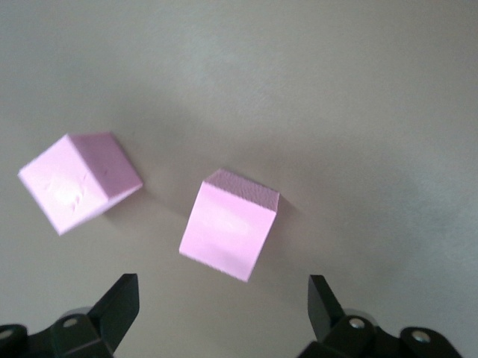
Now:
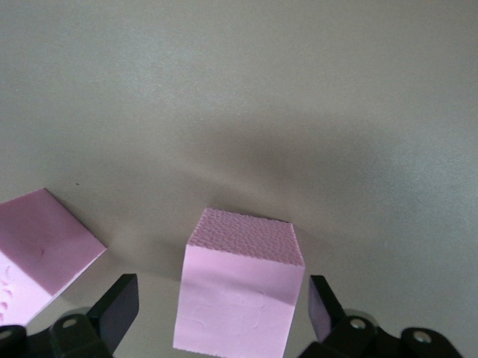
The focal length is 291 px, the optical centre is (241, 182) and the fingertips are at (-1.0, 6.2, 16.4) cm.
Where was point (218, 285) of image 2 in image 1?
[217, 214]
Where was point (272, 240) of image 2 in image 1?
[260, 195]
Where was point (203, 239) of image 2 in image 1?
[214, 182]
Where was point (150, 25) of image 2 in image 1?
[208, 32]
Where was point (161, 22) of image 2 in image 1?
[217, 31]
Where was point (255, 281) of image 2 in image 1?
[242, 216]
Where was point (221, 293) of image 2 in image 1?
[218, 220]
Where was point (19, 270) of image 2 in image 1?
[91, 178]
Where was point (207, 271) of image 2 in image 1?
[211, 202]
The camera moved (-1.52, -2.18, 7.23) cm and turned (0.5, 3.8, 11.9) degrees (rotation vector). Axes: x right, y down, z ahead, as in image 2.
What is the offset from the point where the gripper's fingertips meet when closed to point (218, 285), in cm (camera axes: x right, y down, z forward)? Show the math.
In image 1: (217, 214)
Lens distortion: small
With the camera's turn undone = (217, 214) rotated by (-0.5, -3.8, -11.9) degrees = (205, 223)
Shift in y = 223 − 285 = -62 px
Pixels from centre = 223 − 182 = 41 px
Depth = (focal length × move down − pixels from centre × move ahead) ÷ shift = (291 × (-2.18) − 41 × 7.23) ÷ (-62) = (-634.38 − 296.43) ÷ (-62) = -930.81 ÷ (-62) = 15.0 cm
Right of the camera = (x − centre x) × depth ÷ focal length = (218 − 241) × 15.0 ÷ 291 = -1.2 cm
Down from the camera = (y − centre y) × depth ÷ focal length = (285 − 182) × 15.0 ÷ 291 = 5.3 cm
Offset = (right, down, depth) − fingertips = (-1.2, 5.3, 15.0) − (-1.0, 6.2, 16.4) = (-0.2, -0.9, -1.4) cm
Would closing now pinch that exact spot? yes
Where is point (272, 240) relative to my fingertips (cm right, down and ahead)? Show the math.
In image 1: (260, 195)
Lens distortion: small
With the camera's turn undone = (260, 195) rotated by (-0.5, -3.8, -11.9) degrees = (243, 195)
Shift in y = 195 − 240 = -45 px
Pixels from centre = 195 − 182 = 13 px
Depth = (focal length × move down − pixels from centre × move ahead) ÷ shift = (291 × (-2.18) − 13 × 7.23) ÷ (-45) = (-634.38 − 93.99) ÷ (-45) = -728.37 ÷ (-45) = 16.2 cm
Right of the camera = (x − centre x) × depth ÷ focal length = (272 − 241) × 16.2 ÷ 291 = 1.7 cm
Down from the camera = (y − centre y) × depth ÷ focal length = (240 − 182) × 16.2 ÷ 291 = 3.2 cm
Offset = (right, down, depth) − fingertips = (1.7, 3.2, 16.2) − (-1.0, 6.2, 16.4) = (2.7, -3.0, -0.2) cm
Would closing now pinch that exact spot? no
